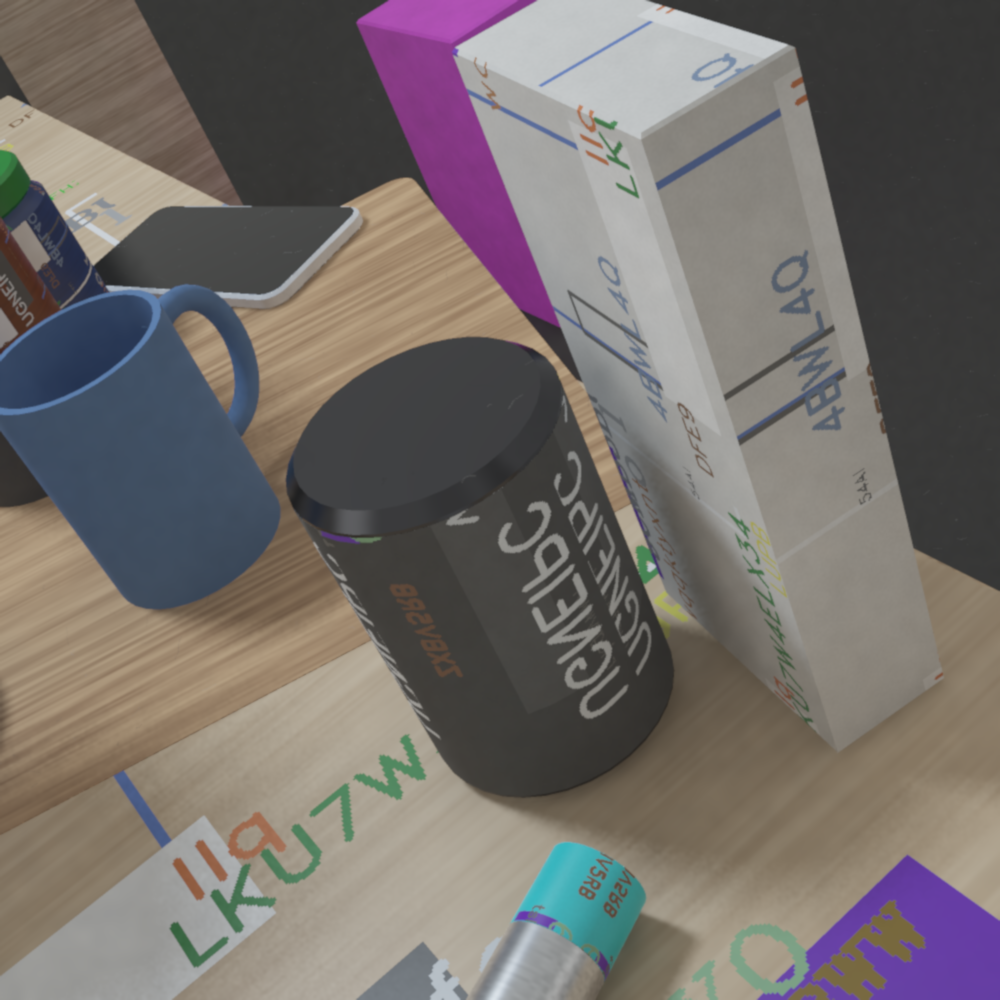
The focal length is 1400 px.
> Estimate the true distance between the box at (715, 336) and the phone at (229, 251). [centimetres] Use a full sentence.
The actual distance between the box at (715, 336) and the phone at (229, 251) is close to 48 centimeters.
> Estimate depth: the phone at (229, 251). [centimetres] Use a full sentence.
The phone at (229, 251) has a depth from the camera of 71 centimeters.
> Which of the mug at (142, 441) and the can at (486, 563) is at the greater distance from the camera? Use a full sentence.
In terms of distance to the camera, between the mug at (142, 441) and the can at (486, 563) the larger belongs to the mug.
> Can you estimate how far the point at (761, 464) is from the can at (486, 563) in centimetres? Use a full sentence.
distance from the can at (486, 563) to the point at (761, 464) is roughly 7 centimeters
> Tell me how far into the scene the box at (715, 336) sits, measured from the camera. [centimetres] Use a full sentence.
From the viewpoint of this photo, the box at (715, 336) is 28 centimeters away.
> From the camera's point of view, which is nearer: the point at (421, 738) or the point at (761, 464)? Use a full sentence.
Checking the point at (421, 738) against the point at (761, 464), the one with less depth is the point at (761, 464).
> Give me the depth of the point at (683, 426). [centimetres] Use a full sentence.
The distance from the camera to the point at (683, 426) is 33 centimeters.
> what is distance of the point at (815, 817) to the camera
[centimetres] Use a full sentence.
The point at (815, 817) sits 35 centimeters from the camera.
